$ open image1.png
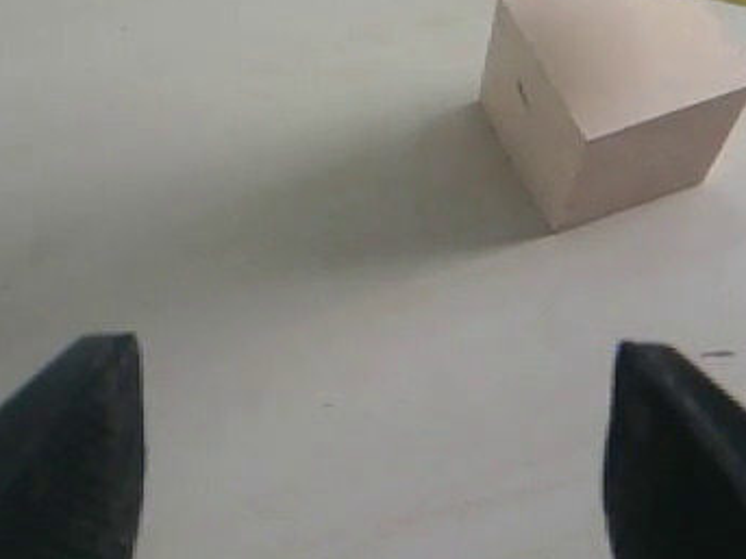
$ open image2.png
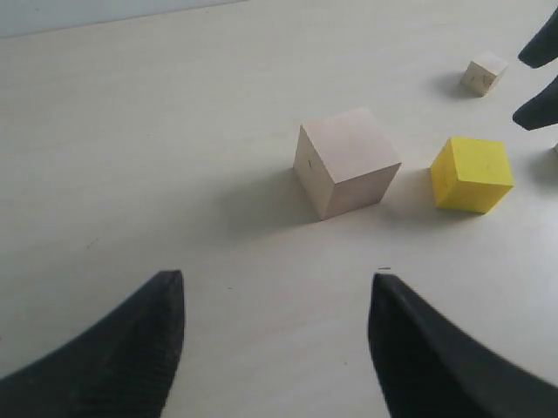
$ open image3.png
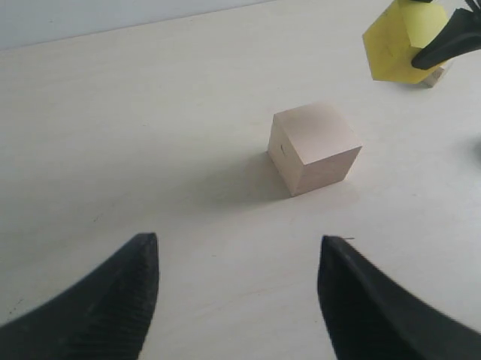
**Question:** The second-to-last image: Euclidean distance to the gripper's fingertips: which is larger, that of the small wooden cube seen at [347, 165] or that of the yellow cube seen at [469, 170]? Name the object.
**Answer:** The yellow cube.

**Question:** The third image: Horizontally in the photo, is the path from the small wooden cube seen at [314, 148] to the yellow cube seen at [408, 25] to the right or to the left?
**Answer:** Right.

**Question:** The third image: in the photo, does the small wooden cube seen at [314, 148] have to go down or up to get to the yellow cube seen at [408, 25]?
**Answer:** Up.

